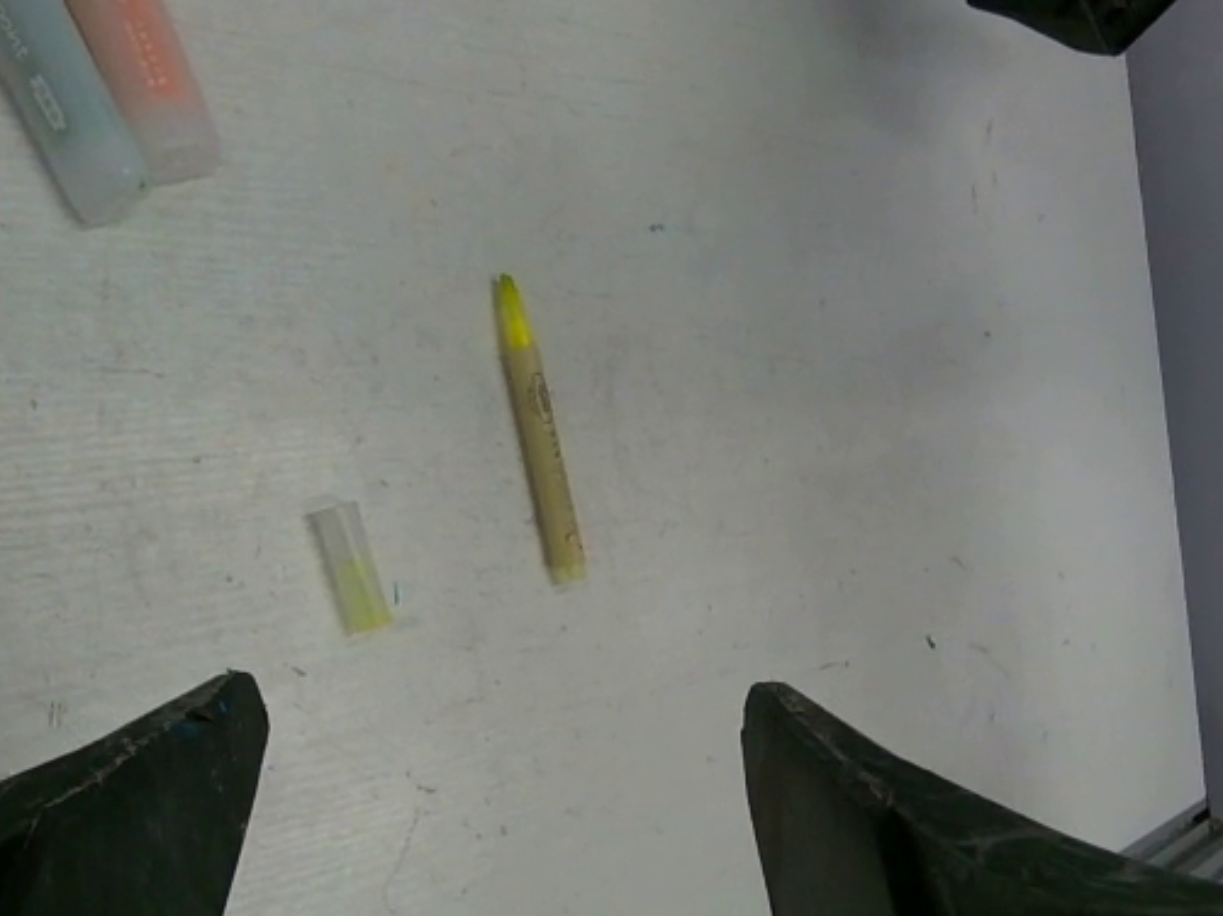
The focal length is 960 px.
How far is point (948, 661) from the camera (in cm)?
46.3
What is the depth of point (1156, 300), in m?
0.636
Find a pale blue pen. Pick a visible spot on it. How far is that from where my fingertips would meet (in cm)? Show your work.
Where the fingertips would meet: at (498, 701), depth ≈ 14.9 cm
Pale blue pen: at (32, 42), depth ≈ 24.0 cm
Forward = object depth - fingertip depth = 24.0 - 14.9 = 9.1 cm
Right of the fingertips ≈ -12.1 cm
Down from the fingertips ≈ -15.7 cm
Total distance = sqrt(forward^2 + right^2 + down^2) = sqrt(9.1^2 + (-12.1)^2 + (-15.7)^2) = 21.8 cm
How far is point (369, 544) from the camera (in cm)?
29.8
